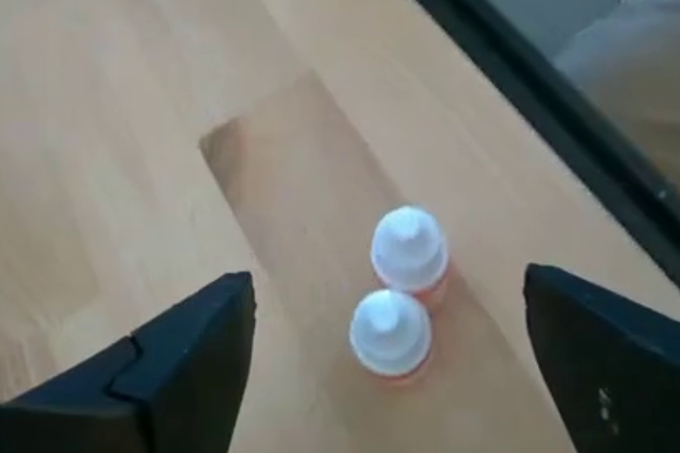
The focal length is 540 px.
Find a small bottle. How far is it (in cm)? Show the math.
Position in the image: (392, 323)
Edges: (373, 372), (411, 296)
Apparent span = √((411 − 373)² + (372 − 296)²) = 85 px
Real span ≈ 1.7 cm
Depth = focal length × real span / apparent span = 540 × 1.7 / 85 = 10.8 cm
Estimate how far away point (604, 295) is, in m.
0.089
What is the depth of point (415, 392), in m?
0.140
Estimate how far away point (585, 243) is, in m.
0.148
